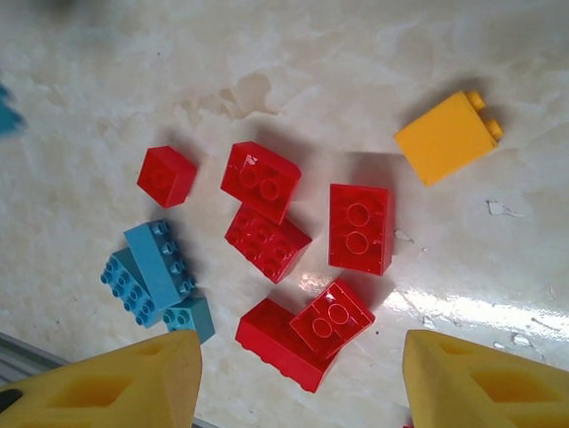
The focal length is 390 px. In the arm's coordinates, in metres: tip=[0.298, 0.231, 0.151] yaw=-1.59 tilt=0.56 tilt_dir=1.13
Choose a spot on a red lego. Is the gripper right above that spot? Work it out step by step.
Red lego: at (261, 178)
Where the gripper would land: (427, 214)
Gap right in the picture ~ -0.093 m
Gap up in the picture ~ 0.015 m
Picture right, in the arm's axes = (cos(yaw), sin(yaw)) = (cos(-1.59), sin(-1.59)) = (-0.019, -1.000)
Picture up, in the arm's axes = (-sin(yaw), cos(yaw)) = (1.000, -0.019)
Move = gap right * picture right + gap up * picture up = -0.093 * (-0.019, -1.000) + 0.015 * (1.000, -0.019) = (0.017, 0.093) m
Target = tip + move = (0.298, 0.231) + (0.017, 0.093) = (0.315, 0.324) m
Distance to move = sqrt(0.017**2 + 0.093**2) = 0.095 m
Lined up (within 0.02 m)? 0.095 >= 0.02, so no
